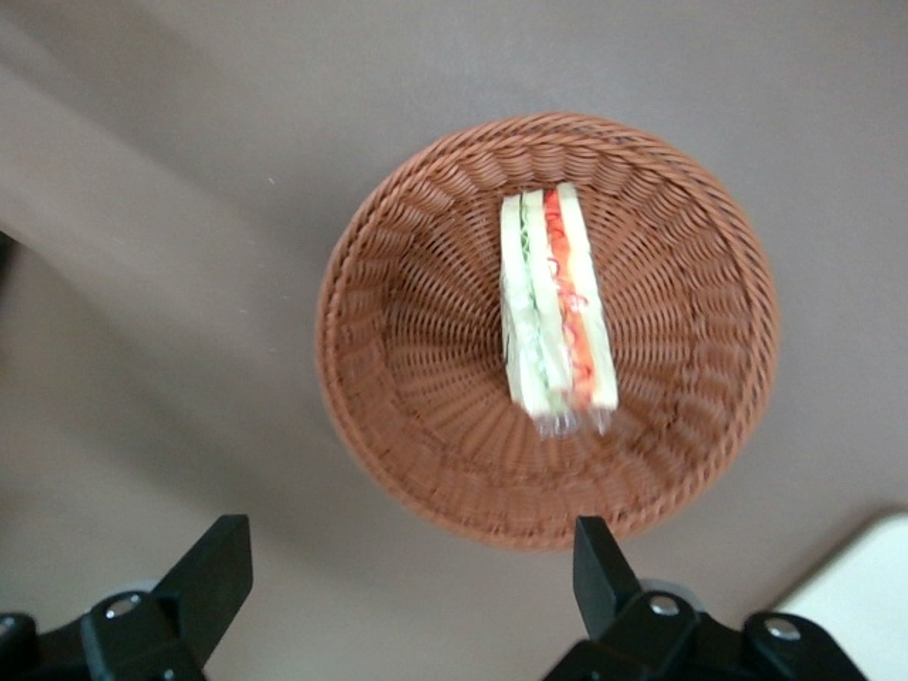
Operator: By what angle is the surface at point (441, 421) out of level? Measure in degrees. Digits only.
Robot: 4
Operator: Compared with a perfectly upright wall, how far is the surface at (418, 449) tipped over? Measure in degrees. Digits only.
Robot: 34
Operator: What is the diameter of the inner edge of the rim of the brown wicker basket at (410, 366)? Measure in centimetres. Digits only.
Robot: 27
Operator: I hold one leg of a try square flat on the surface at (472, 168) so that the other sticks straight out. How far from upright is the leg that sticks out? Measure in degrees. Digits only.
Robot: 61
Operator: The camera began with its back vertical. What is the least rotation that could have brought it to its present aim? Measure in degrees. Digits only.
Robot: 73
